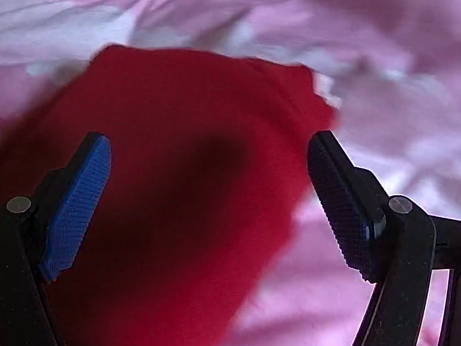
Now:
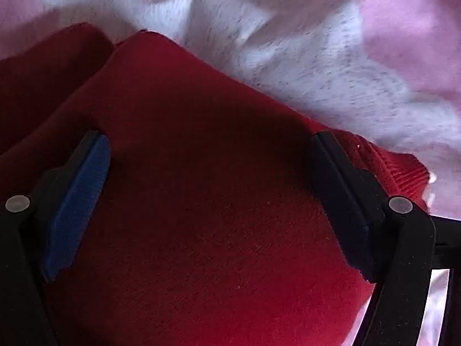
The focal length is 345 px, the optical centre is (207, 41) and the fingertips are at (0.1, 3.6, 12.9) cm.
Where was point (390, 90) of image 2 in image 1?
[276, 56]
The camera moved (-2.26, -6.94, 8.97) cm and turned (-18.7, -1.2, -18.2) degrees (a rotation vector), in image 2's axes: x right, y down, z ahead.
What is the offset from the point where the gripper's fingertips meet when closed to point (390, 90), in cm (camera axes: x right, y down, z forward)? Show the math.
Match in image 1: (276, 56)
Lens distortion: large, but it has little effect on this depth
With the camera's turn undone = (276, 56) rotated by (18.7, 1.2, 18.2) degrees = (295, -34)
Disparity in y = -34 - 90 = -124 px
Pixels from centre = -34 - 41 = -75 px
Depth = (focal length * move down - pixels from centre * move ahead) / disparity = (345 * (-6.94) - (-75) * 8.97) / (-124) = (-2394.3 - (-672.75)) / (-124) = -1721.55 / (-124) = 13.9 cm
Right of the camera ~ 8.2 cm
Down from the camera ~ 2.2 cm
Offset = (right, down, depth) - fingertips = (8.2, 2.2, 13.9) - (0.1, 3.6, 12.9) = (8.1, -1.4, 1.0) cm
If I closed now, would that point be between the fingertips? no
